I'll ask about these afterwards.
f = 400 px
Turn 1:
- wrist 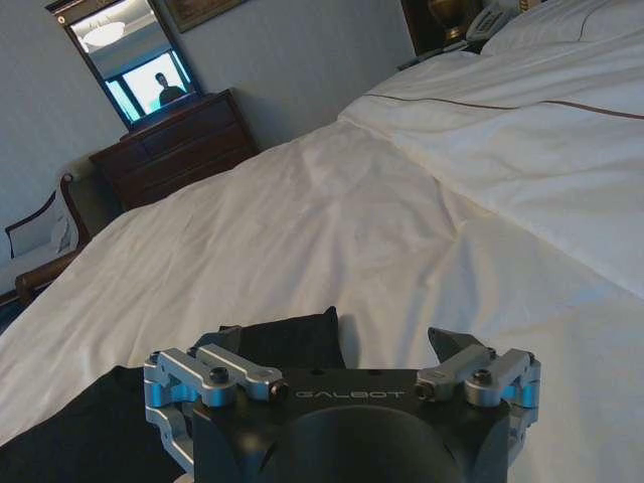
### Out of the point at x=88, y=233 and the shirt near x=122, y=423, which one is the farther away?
My answer is the point at x=88, y=233.

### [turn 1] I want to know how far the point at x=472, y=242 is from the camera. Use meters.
About 0.50 m from the camera.

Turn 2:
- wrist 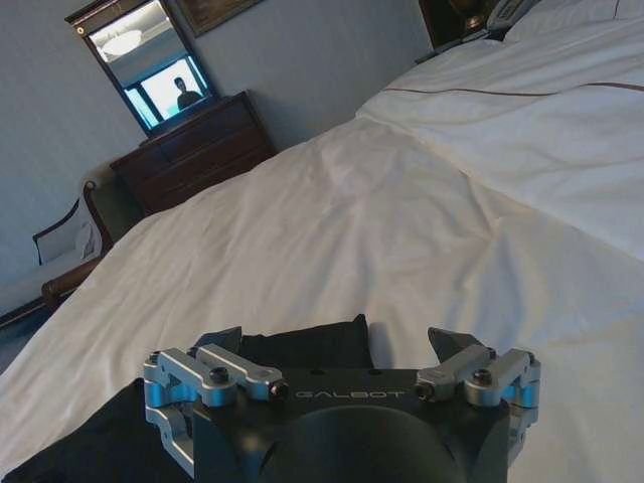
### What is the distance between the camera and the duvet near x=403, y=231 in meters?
Looks like 0.61 m.

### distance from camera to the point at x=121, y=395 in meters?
Close to 0.53 m.

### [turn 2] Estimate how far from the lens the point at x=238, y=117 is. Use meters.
I'd say 2.93 m.

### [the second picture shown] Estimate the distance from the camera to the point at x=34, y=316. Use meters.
The camera is 3.59 m from the point at x=34, y=316.

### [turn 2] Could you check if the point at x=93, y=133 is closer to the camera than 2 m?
no

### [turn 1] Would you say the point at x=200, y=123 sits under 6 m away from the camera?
yes

